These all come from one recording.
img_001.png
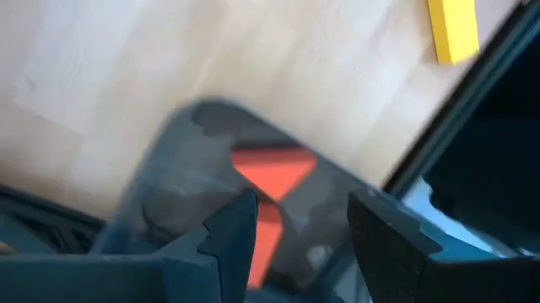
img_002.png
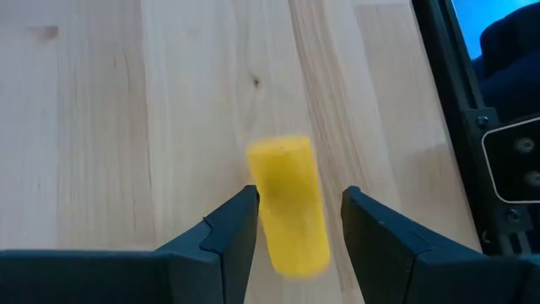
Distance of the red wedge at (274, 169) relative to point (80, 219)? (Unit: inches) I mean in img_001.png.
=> 6.0 inches
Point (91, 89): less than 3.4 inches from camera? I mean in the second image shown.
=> no
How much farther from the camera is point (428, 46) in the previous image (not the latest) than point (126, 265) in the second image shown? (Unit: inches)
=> 7.5 inches
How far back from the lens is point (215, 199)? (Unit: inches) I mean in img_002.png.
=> 6.0 inches
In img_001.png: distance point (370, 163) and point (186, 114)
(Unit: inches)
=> 6.7 inches
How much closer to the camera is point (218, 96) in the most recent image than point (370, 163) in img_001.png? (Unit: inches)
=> 3.5 inches
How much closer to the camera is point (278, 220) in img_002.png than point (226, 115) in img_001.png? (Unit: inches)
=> 3.0 inches
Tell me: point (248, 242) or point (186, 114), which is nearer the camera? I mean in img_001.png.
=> point (248, 242)
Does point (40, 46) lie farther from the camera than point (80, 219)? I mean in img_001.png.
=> no
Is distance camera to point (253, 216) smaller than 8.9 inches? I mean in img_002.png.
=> yes
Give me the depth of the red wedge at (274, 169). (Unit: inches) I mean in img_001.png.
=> 7.6 inches
